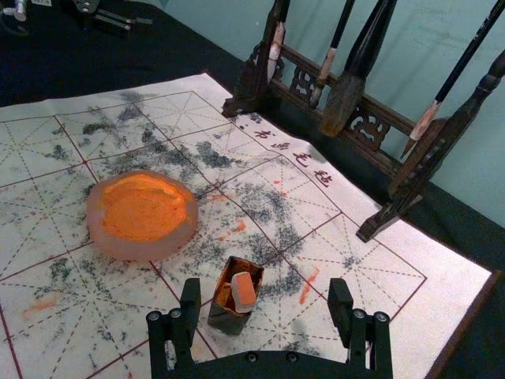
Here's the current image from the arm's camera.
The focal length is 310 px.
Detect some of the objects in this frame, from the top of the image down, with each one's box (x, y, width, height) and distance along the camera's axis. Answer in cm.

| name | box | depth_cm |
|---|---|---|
| calligraphy brush | [310, 0, 44, 108] | 33.4 |
| calligraphy brush | [320, 0, 77, 137] | 30.8 |
| calligraphy brush | [267, 0, 23, 84] | 36.9 |
| dark wooden brush rack | [223, 0, 241, 242] | 33.0 |
| white calligraphy practice mat | [0, 74, 491, 305] | 32.5 |
| round dish with orange paste | [87, 171, 110, 90] | 27.0 |
| small dark square box | [208, 256, 56, 79] | 20.3 |
| orange and white eraser | [231, 272, 25, 41] | 18.0 |

